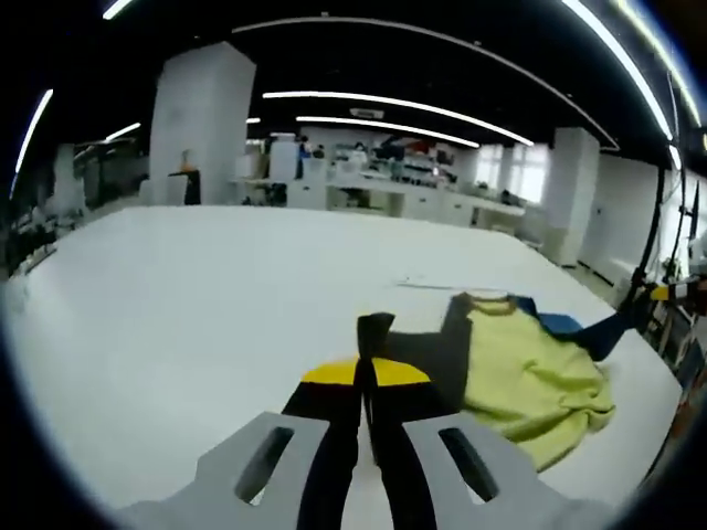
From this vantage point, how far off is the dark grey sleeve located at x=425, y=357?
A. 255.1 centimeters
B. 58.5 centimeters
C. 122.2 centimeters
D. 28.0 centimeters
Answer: D
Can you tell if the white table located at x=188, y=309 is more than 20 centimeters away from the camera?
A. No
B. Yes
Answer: B
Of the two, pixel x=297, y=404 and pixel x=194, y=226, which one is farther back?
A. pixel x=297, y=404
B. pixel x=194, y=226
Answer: B
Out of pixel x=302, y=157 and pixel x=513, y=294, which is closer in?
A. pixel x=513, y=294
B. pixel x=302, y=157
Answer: A
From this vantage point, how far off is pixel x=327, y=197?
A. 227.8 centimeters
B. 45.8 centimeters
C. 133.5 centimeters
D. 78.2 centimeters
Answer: A
